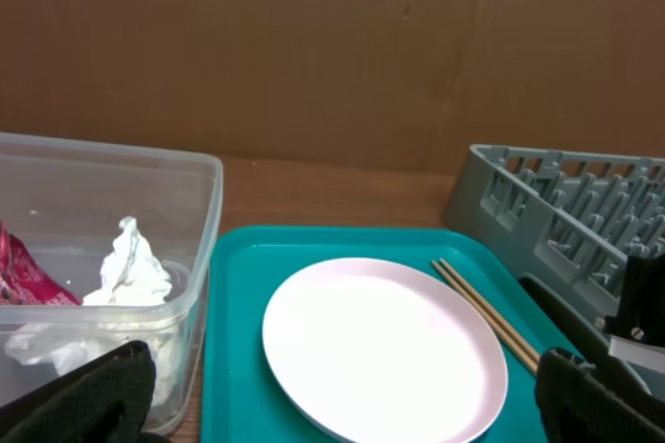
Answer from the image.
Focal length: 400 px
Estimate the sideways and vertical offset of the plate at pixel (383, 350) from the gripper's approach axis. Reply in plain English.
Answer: Move 0.029 m to the right and 0.156 m down.
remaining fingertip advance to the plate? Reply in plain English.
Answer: About 0.168 m.
